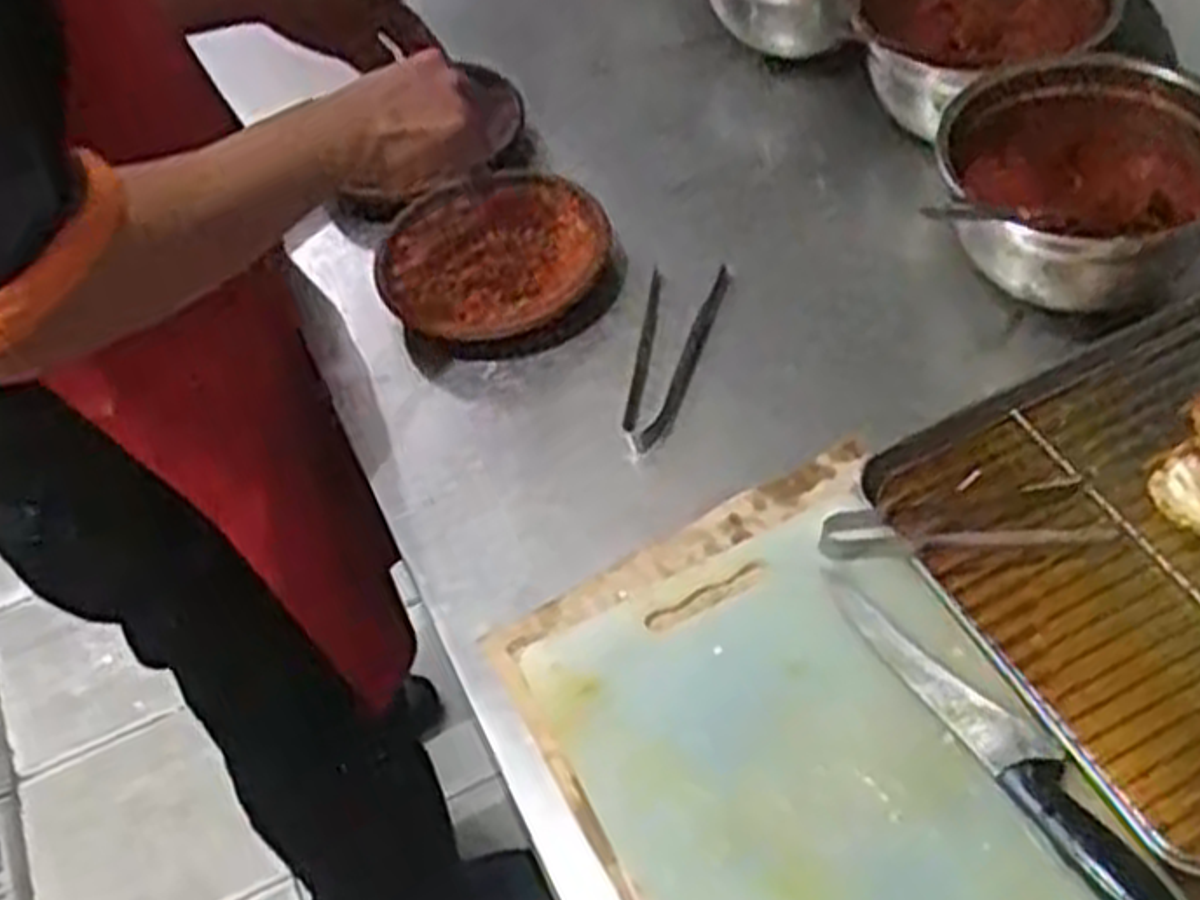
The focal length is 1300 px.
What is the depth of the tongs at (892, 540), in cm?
75.9
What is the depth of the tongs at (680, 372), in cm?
89.2
